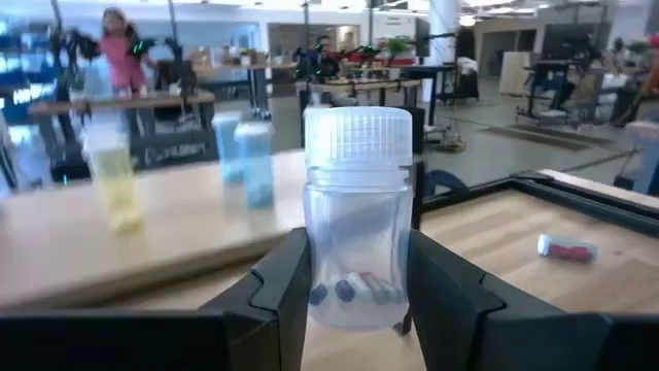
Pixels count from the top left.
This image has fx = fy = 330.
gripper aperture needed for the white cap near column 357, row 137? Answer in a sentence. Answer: Measured across, the white cap near column 357, row 137 comes to 1.6 cm.
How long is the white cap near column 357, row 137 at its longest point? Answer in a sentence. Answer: End to end, the white cap near column 357, row 137 spans about 3.1 cm.
